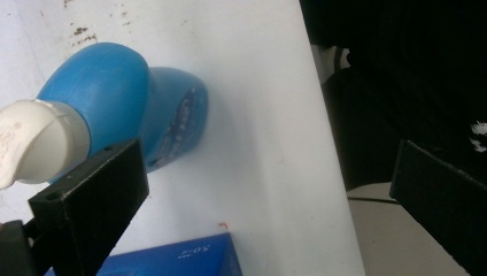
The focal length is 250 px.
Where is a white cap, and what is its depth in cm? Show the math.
Pixel: (45, 132)
Endpoints: (44, 101), (44, 181)
Size in pixels = 181 - 101 = 80 px
Actual size ≈ 3.1 cm
Distance from the camera = focal length · actual size / size in pixels = 250 · 3.1 / 80 = 9.7 cm
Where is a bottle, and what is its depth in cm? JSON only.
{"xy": [110, 100], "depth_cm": 11.6}
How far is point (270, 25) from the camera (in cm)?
26.0
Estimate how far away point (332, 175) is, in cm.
27.4
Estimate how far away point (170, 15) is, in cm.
26.6
